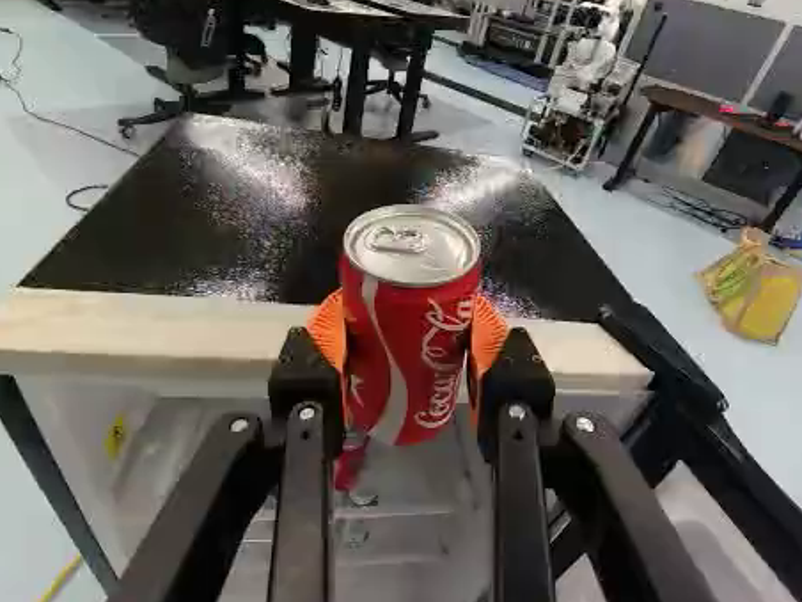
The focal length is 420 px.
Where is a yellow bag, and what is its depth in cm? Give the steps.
Location: (753, 286)
Edges: (724, 323), (777, 258)
Size in pixels = sqrt((777 - 724)**2 + (323 - 258)**2) = 84 px
Real size ~ 33.0 cm
Depth = focal length * real size / size in pixels = 420 * 33.0 / 84 = 165.0 cm
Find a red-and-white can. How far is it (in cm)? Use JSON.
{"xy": [410, 260], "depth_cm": 17.5}
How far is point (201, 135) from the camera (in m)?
0.503
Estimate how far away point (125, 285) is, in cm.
29.4
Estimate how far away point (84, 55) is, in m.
2.933
